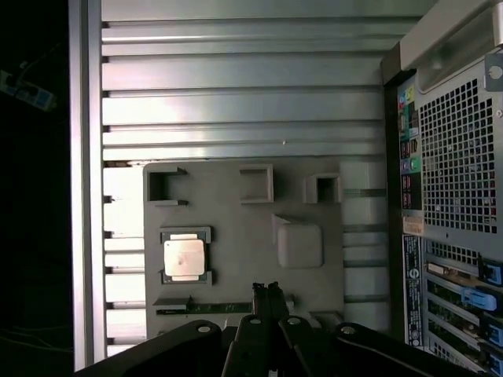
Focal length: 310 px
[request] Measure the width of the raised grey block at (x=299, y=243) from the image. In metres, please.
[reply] Roughly 0.029 metres.
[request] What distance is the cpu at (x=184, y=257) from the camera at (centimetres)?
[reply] Looks like 32.6 centimetres.
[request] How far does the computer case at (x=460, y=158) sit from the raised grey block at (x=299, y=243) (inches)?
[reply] About 5.9 inches, straight-line.
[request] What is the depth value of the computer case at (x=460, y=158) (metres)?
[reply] Around 0.240 metres.
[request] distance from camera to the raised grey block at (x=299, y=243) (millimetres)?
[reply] The raised grey block at (x=299, y=243) sits about 202 millimetres away.
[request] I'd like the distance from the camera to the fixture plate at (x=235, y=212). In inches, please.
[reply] Somewhere near 13.4 inches.
